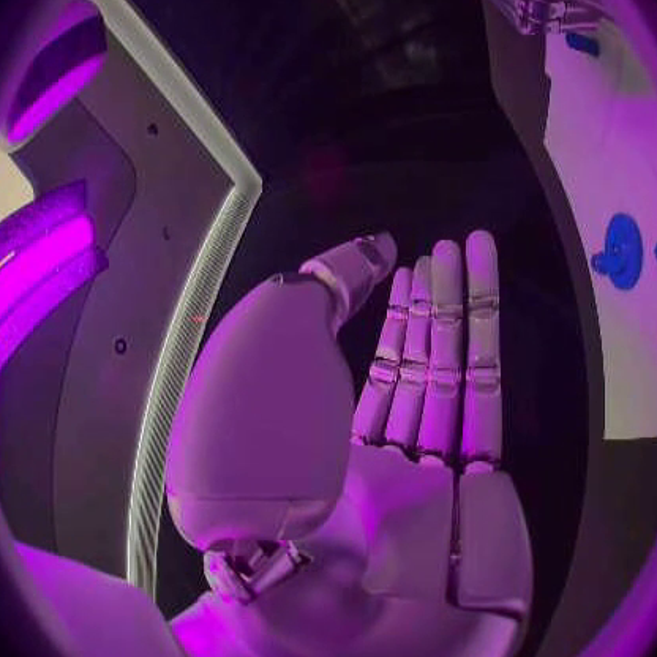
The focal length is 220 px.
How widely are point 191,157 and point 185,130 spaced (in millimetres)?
192

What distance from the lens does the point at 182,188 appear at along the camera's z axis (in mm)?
1175

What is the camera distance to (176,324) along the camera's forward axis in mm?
1196

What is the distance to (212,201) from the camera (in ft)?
4.492

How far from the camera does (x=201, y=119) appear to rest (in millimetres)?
1202

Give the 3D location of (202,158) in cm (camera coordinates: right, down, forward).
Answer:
(-96.4, -101.6, 126.9)

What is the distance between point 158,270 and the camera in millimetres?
1097

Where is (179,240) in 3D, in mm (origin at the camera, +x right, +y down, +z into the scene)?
(-1006, -460, 1195)

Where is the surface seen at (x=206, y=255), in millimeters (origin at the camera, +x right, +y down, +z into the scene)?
(-851, -401, 1318)

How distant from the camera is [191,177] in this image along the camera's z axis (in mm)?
1221

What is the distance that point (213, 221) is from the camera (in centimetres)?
139.4

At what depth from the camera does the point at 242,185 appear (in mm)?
1502

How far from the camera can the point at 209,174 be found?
52.13 inches
